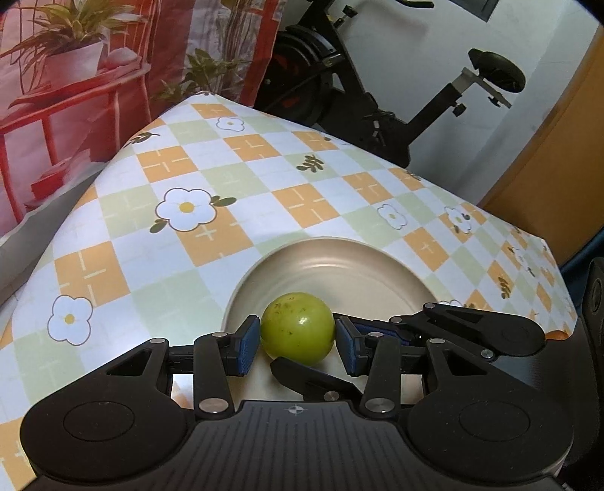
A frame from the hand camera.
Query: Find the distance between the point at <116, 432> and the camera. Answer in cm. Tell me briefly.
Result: Close to 4.4 centimeters.
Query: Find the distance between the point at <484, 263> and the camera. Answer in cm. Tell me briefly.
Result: Close to 34.7 centimeters.
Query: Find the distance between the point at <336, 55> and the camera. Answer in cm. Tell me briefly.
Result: Close to 83.4 centimeters.
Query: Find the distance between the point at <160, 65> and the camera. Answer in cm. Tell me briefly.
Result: Close to 54.6 centimeters.
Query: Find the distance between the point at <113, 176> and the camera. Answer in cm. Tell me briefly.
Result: Close to 23.4 centimeters.
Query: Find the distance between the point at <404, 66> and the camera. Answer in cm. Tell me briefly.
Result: Close to 95.0 centimeters.
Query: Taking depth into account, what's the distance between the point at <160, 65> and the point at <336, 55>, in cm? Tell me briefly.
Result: I get 62.2 centimeters.
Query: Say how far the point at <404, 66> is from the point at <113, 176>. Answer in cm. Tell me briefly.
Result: I'd say 121.1 centimeters.
